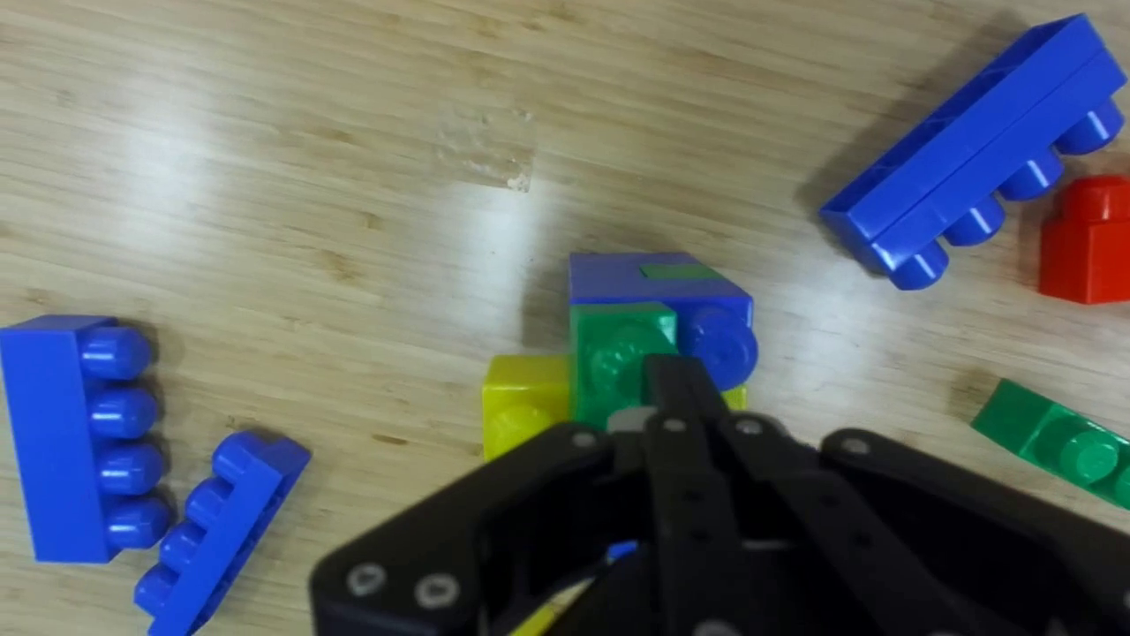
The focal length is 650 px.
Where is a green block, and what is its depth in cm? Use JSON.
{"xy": [1049, 435], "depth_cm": 29.8}
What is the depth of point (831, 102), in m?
0.31
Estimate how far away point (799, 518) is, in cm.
9.4
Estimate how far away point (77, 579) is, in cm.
37.6
